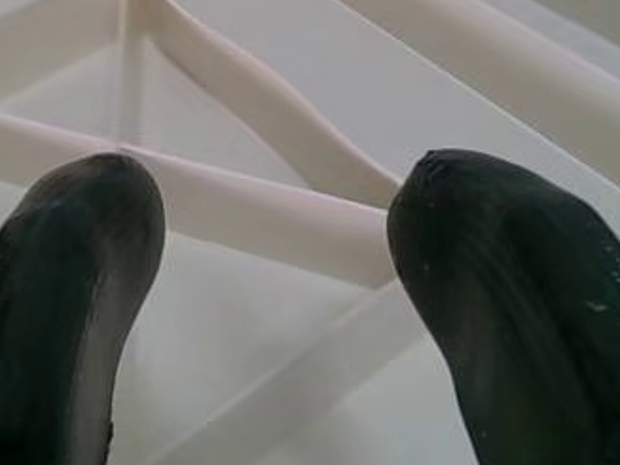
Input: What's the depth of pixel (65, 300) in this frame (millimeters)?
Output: Roughly 66 mm.
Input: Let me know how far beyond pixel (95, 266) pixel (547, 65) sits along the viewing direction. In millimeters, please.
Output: It's 115 mm deeper.
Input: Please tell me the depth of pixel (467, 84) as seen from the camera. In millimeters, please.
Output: The camera is 204 mm from pixel (467, 84).
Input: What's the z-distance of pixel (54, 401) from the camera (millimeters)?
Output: Its depth is about 60 mm.
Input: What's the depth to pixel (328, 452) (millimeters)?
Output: Roughly 150 mm.
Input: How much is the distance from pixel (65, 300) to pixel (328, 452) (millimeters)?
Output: Roughly 94 mm.
